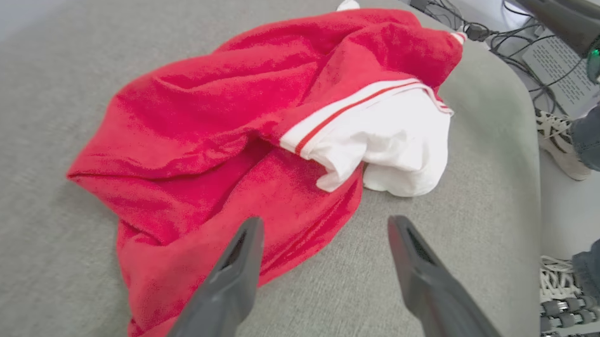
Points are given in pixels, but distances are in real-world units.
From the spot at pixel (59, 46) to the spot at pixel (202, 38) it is 113 mm.
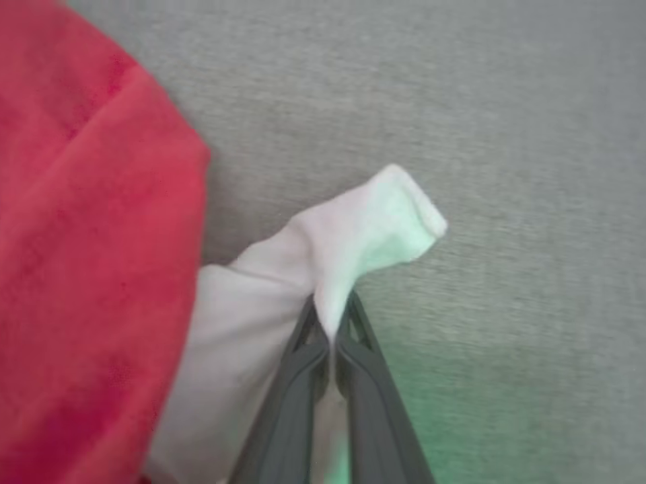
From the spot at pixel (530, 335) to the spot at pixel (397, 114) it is 95 mm.
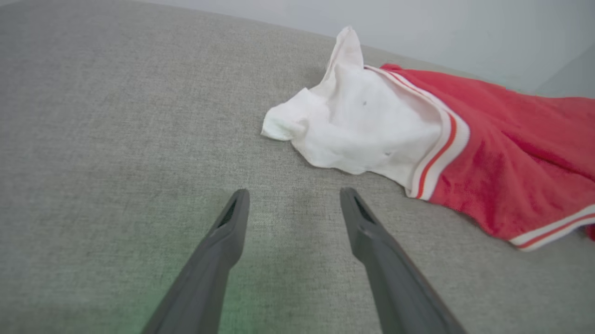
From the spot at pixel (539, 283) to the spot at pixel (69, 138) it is 320 mm.
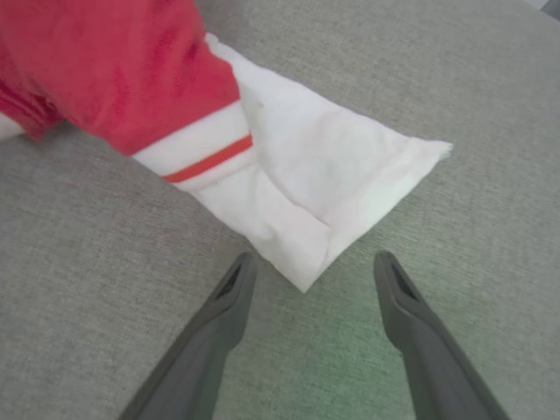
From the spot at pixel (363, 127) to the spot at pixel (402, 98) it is 47 mm.
